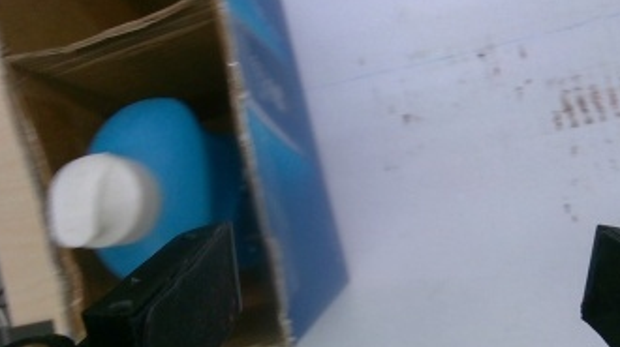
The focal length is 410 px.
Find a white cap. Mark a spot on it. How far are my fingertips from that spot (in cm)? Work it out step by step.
Where the fingertips would meet: at (403, 241), depth ≈ 11.4 cm
White cap: at (130, 188), depth ≈ 14.3 cm
Ahead = object depth - fingertip depth = 14.3 - 11.4 = 2.9 cm
Right of the fingertips ≈ -9.3 cm
Down from the fingertips ≈ -1.6 cm
Straight-line distance = √(ahead² + right² + down²) = √(2.9² + (-9.3)² + (-1.6)²) = 9.9 cm
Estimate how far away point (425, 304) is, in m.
0.33
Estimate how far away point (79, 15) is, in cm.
22.6
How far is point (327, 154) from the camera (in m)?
0.33
